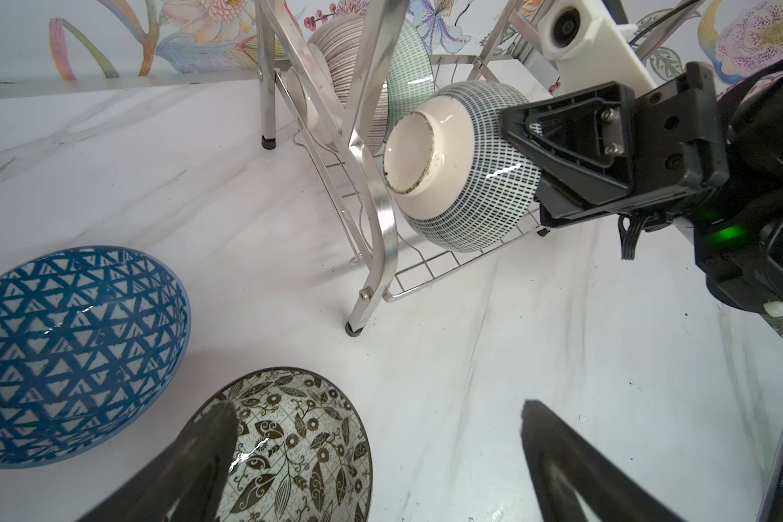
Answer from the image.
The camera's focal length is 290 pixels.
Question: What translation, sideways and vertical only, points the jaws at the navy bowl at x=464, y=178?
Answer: right 0.052 metres and up 0.046 metres

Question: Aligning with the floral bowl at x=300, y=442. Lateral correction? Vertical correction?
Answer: left 0.058 metres and down 0.127 metres

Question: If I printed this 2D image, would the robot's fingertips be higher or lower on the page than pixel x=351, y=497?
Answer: higher

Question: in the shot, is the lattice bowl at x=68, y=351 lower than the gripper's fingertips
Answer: no

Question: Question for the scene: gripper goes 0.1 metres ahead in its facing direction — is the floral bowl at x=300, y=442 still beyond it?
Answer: no

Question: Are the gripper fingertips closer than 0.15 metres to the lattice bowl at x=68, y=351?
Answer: no

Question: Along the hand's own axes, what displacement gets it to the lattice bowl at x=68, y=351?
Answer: left 0.215 metres, down 0.061 metres and forward 0.094 metres

